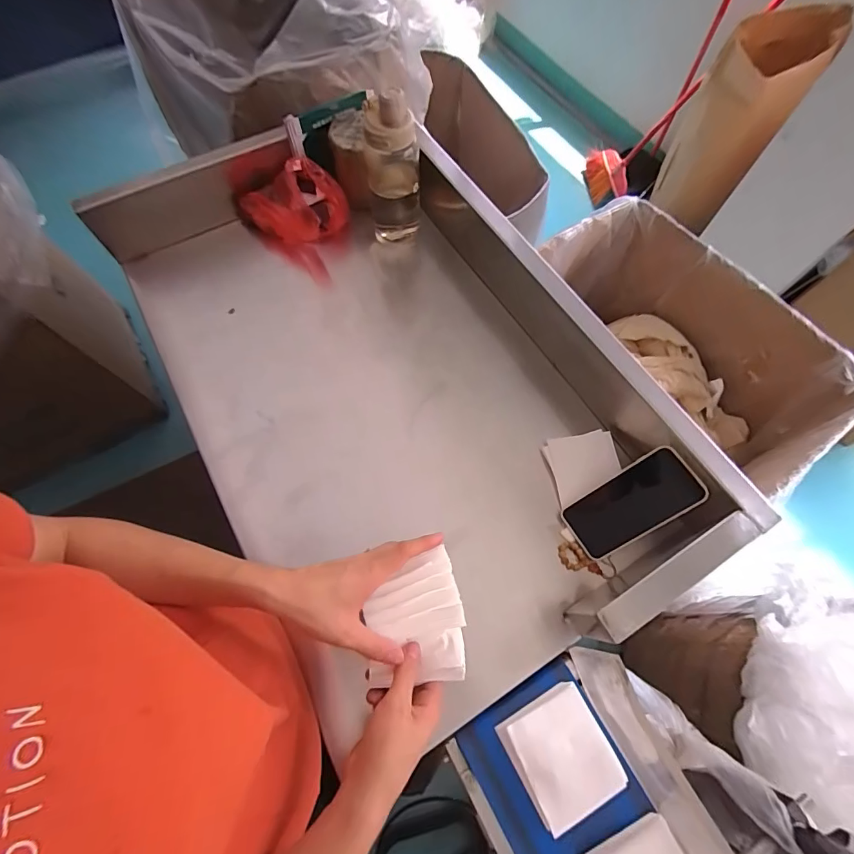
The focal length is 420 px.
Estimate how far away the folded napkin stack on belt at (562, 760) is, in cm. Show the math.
Opposite edges: (528, 704), (592, 814)
Physical span ≈ 13.0 cm
Apparent span = √((592 − 528)² + (814 − 704)²) = 127 px
Depth = focal length × physical span ÷ apparent span = 420 × 13.0 ÷ 127 = 43.0 cm
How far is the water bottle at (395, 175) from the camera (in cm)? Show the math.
Opposite edges: (382, 92), (403, 240)
Physical span ≈ 22.4 cm
Apparent span = √((403 − 382)² + (240 − 92)²) = 149 px
Depth = focal length × physical span ÷ apparent span = 420 × 22.4 ÷ 149 = 63.1 cm
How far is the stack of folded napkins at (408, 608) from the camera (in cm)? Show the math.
Opposite edges: (433, 548), (432, 682)
Physical span ≈ 13.7 cm
Apparent span = √((433 − 432)² + (682 − 548)²) = 134 px
Depth = focal length × physical span ÷ apparent span = 420 × 13.7 ÷ 134 = 42.9 cm
